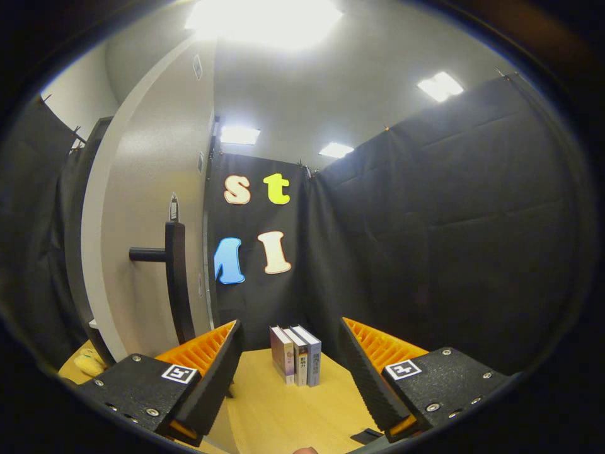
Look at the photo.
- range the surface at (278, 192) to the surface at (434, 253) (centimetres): 107
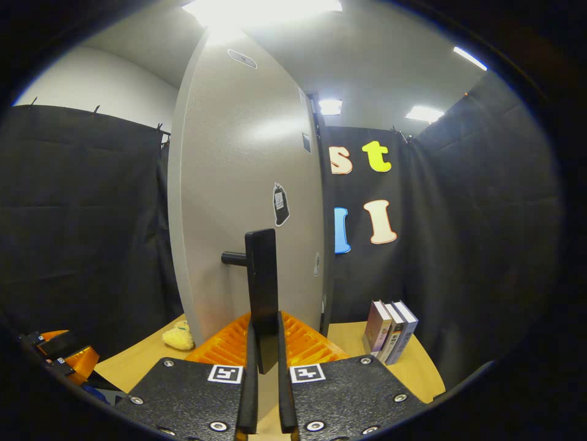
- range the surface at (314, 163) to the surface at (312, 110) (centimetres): 18
